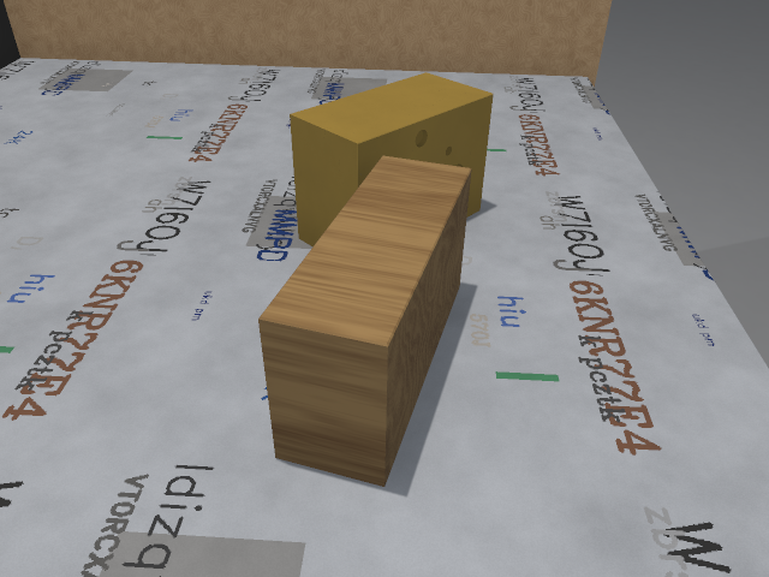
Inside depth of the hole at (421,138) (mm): 5
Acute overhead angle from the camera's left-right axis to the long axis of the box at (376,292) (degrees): 73
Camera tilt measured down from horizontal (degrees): 36
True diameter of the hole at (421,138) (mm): 13
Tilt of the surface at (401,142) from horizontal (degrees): 90
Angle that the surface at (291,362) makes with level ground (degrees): 90
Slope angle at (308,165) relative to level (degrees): 90
